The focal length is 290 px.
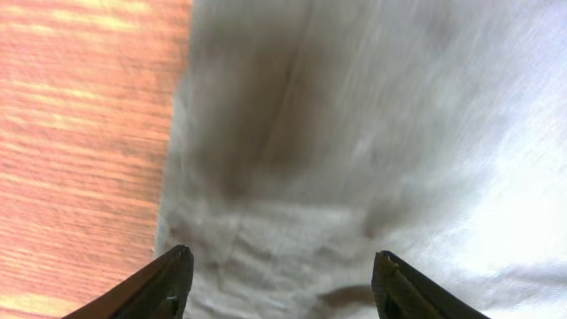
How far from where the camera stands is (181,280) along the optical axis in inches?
3.44

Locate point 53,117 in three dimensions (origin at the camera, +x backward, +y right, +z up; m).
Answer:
(-0.111, -0.090, 0.017)

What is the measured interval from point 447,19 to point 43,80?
14.0 cm

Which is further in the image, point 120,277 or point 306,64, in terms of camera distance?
point 120,277

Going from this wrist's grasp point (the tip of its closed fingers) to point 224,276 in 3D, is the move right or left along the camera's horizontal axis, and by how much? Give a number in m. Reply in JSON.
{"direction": "left", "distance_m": 0.025}

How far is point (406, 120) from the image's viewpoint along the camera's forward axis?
0.094 meters

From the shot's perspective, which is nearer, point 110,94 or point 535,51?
point 535,51

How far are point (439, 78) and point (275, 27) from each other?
0.054m

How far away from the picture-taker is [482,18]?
8.2 centimetres

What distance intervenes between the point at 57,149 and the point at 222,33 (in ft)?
0.275

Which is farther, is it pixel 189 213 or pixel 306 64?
pixel 189 213

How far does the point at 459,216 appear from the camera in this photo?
10.2 centimetres

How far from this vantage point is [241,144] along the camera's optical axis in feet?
0.342

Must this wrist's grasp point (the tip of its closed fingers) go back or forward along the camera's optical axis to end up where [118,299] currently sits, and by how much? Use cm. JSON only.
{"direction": "back", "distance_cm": 3.5}

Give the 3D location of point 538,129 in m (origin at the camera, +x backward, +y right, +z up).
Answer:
(-0.090, 0.080, 0.010)

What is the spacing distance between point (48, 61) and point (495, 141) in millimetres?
158

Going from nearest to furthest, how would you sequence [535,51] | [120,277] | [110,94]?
[535,51]
[110,94]
[120,277]

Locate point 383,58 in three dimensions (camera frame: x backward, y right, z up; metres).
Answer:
(-0.089, 0.031, 0.031)

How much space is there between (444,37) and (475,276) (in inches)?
3.47

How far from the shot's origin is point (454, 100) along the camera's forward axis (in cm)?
9.0

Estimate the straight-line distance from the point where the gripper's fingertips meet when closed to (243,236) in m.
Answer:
0.027

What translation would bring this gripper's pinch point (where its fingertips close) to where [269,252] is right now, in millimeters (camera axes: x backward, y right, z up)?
(-23, -5, -4)

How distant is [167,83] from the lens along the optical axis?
10.0 cm

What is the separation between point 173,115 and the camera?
10.4 cm

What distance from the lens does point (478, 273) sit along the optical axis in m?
0.108

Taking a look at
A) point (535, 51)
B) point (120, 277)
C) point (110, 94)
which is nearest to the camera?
point (535, 51)

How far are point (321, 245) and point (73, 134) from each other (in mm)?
107
